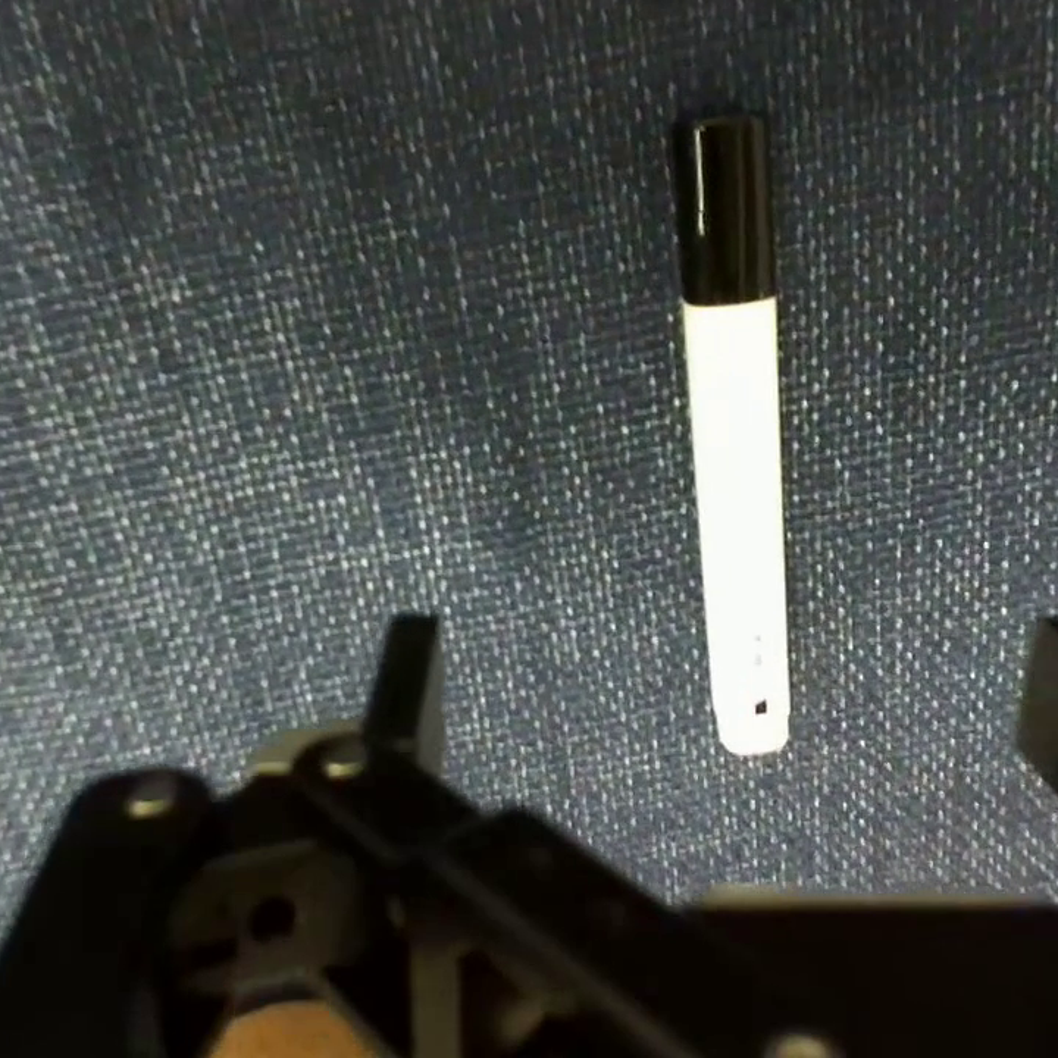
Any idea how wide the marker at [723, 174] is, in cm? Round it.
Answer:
2
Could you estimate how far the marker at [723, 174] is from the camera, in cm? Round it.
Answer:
20
